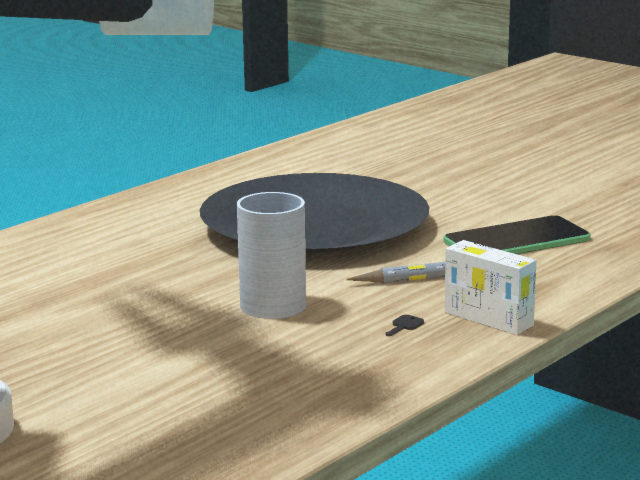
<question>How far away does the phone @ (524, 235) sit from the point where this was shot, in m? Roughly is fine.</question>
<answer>1.6 meters</answer>
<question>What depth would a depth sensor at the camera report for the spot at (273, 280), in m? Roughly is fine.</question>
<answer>1.4 meters</answer>
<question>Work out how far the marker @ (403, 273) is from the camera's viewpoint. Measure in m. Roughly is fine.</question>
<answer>1.5 meters</answer>
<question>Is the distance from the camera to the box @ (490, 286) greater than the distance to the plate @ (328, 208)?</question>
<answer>no</answer>
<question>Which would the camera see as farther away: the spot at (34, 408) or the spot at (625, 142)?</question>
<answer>the spot at (625, 142)</answer>
